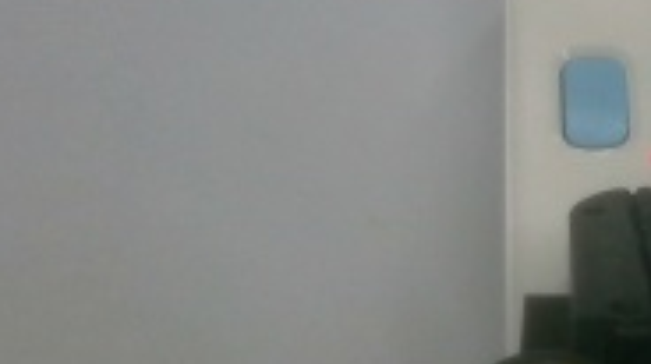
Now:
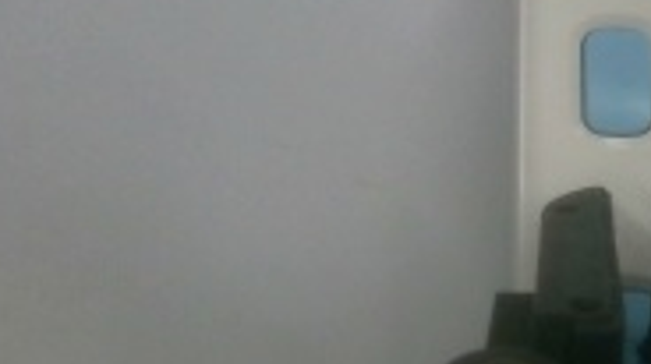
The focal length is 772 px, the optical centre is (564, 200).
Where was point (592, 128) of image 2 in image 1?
[572, 143]
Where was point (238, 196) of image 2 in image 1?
[261, 237]
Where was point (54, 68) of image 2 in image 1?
[106, 136]
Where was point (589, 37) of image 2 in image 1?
[567, 66]
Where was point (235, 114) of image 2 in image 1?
[260, 167]
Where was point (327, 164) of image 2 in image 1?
[342, 206]
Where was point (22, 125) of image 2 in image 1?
[75, 185]
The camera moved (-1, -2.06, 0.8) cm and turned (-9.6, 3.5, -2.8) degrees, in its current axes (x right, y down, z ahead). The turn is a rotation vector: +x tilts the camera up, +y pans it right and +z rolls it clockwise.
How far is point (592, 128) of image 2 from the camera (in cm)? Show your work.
Same point in image 1: (572, 143)
Lens distortion: small
Without the rotation = (572, 143) rotated by (9.6, -3.5, 2.8) degrees = (530, 9)
Parallax in y = 9 - 128 = -119 px
Pixels from centre = 9 - 200 = -191 px
Depth = (focal length * move down - pixels from centre * move ahead) / parallax = (772 * (-2.06) - (-191) * 0.8) / (-119) = (-1590.32 - (-152.8)) / (-119) = -1437.52 / (-119) = 12.1 cm
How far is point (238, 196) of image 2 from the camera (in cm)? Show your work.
Same point in image 1: (261, 237)
Lens distortion: small
Without the rotation = (261, 237) rotated by (9.6, -3.5, 2.8) degrees = (204, 90)
Parallax in y = 90 - 196 = -106 px
Pixels from centre = 90 - 200 = -110 px
Depth = (focal length * move down - pixels from centre * move ahead) / parallax = (772 * (-2.06) - (-110) * 0.8) / (-106) = (-1590.32 - (-88)) / (-106) = -1502.32 / (-106) = 14.2 cm
